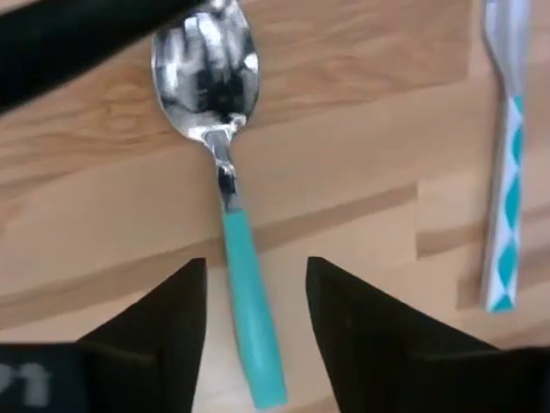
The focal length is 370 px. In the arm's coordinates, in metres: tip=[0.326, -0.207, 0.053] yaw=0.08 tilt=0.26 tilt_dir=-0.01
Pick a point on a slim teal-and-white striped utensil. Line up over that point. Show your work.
Slim teal-and-white striped utensil: at (497, 28)
Where the gripper would land: (217, 209)
Error right in the image ≈ 0.130 m
Error up in the image ≈ 0.073 m
Image right, in the arm's axes = (cos(yaw), sin(yaw)) = (cos(0.08), sin(0.08)) = (0.997, 0.080)
Image up, in the arm's axes = (-sin(yaw), cos(yaw)) = (-0.080, 0.997)
Move = error right · image right + error up · image up = 0.130 · (0.997, 0.080) + 0.073 · (-0.080, 0.997) = (0.124, 0.083) m
Target = tip + move = (0.326, -0.207) + (0.124, 0.083) = (0.450, -0.124) m
Distance to move = √(0.124² + 0.083²) = 0.149 m
Lined up before moving (within 0.02 m)? 0.149 ≥ 0.02, so no
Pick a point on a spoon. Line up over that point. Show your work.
Spoon: at (205, 57)
Where the gripper would land: (217, 209)
Error right in the image ≈ -0.004 m
Error up in the image ≈ 0.061 m
Image right, in the arm's axes = (cos(yaw), sin(yaw)) = (cos(0.08), sin(0.08)) = (0.997, 0.080)
Image up, in the arm's axes = (-sin(yaw), cos(yaw)) = (-0.080, 0.997)
Move = error right · image right + error up · image up = -0.004 · (0.997, 0.080) + 0.061 · (-0.080, 0.997) = (-0.009, 0.060) m
Target = tip + move = (0.326, -0.207) + (-0.009, 0.060) = (0.317, -0.147) m
Distance to move = √((-0.009)² + 0.060²) = 0.061 m
Lined up before moving (within 0.02 m)? 0.061 ≥ 0.02, so no
